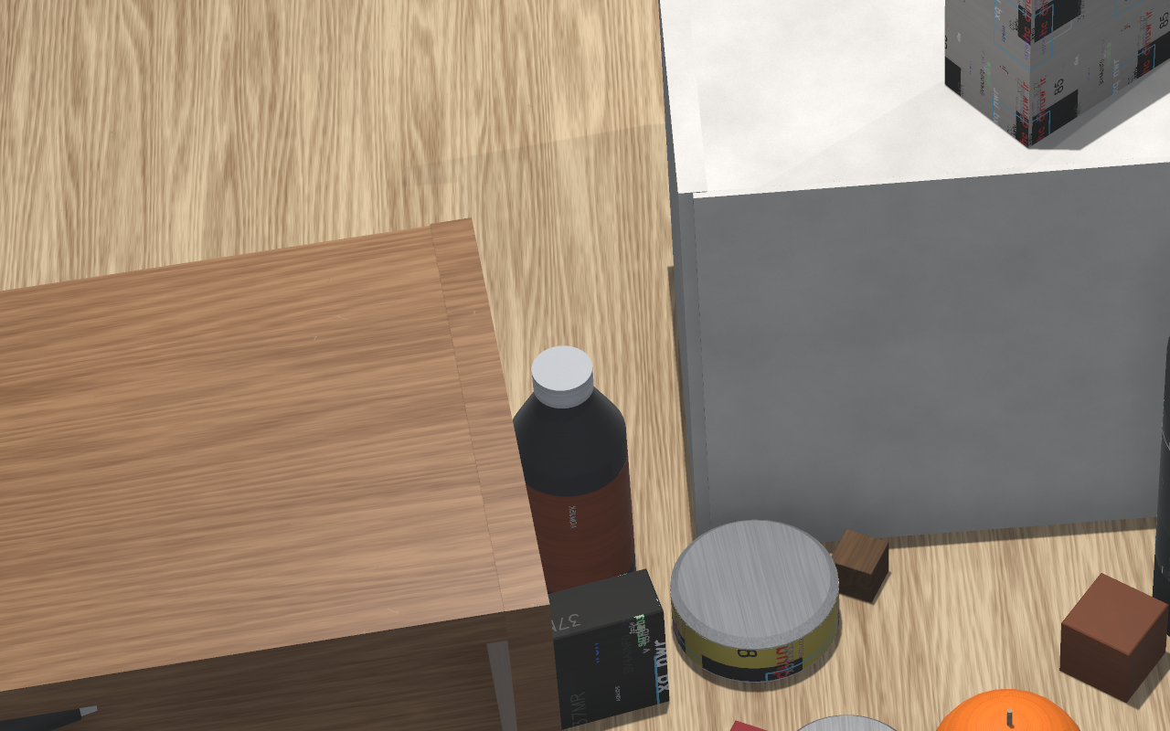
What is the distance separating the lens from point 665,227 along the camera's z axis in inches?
97.55

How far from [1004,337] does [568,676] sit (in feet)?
0.89

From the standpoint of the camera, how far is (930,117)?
2.16 meters

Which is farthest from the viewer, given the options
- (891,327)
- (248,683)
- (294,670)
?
(891,327)

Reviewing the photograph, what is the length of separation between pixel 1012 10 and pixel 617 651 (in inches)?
14.87

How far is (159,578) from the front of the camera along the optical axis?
69.98 inches

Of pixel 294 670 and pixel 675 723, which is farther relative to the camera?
pixel 675 723

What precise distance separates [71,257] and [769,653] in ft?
1.63

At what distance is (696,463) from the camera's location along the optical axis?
2272 mm

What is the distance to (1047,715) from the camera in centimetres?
214.5

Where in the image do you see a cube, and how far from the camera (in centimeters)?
(861, 565), 227.5 centimeters

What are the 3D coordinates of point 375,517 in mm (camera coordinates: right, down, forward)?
(-84, 61, 1793)

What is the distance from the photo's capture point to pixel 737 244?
2.15 meters

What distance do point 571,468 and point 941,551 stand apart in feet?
0.71

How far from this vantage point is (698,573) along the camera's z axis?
2262mm

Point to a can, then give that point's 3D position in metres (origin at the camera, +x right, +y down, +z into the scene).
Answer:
[755,600], at (0.085, 0.118, 2.247)

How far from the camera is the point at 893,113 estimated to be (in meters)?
2.16

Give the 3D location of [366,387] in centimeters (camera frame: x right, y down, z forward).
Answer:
(-9.0, 0.9, 184.1)

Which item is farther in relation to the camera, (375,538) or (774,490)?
(774,490)
